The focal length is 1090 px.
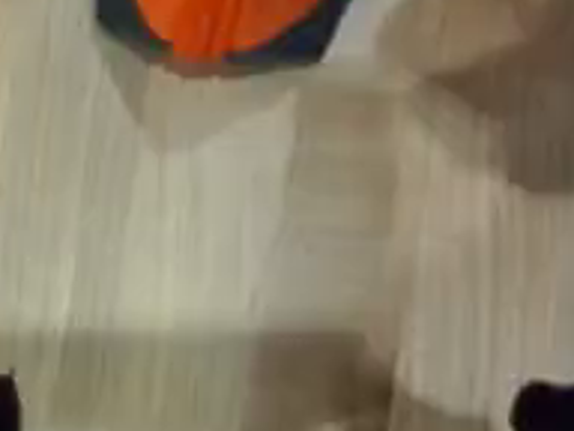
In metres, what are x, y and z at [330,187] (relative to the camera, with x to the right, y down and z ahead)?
(0.013, -0.009, 0.370)

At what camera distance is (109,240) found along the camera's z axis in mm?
359

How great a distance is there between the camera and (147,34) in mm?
372

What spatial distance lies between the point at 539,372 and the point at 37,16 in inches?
7.86

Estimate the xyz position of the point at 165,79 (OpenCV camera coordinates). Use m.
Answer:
(-0.041, -0.046, 0.371)

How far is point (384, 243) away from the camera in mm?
368

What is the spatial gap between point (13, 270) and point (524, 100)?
0.568ft

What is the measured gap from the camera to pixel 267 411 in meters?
0.354

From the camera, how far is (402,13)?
38.4 cm

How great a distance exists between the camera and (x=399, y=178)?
0.373m

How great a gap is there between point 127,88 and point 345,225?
8.5 centimetres

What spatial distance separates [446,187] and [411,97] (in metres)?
0.032

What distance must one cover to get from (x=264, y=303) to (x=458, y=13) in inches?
4.48

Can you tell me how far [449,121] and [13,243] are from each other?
14.7cm

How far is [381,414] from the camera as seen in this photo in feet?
1.174

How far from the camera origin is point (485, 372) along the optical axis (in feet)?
1.195

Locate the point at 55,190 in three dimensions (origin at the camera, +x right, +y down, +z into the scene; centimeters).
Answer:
(-7.6, -0.9, 36.0)

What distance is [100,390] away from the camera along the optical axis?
349 millimetres
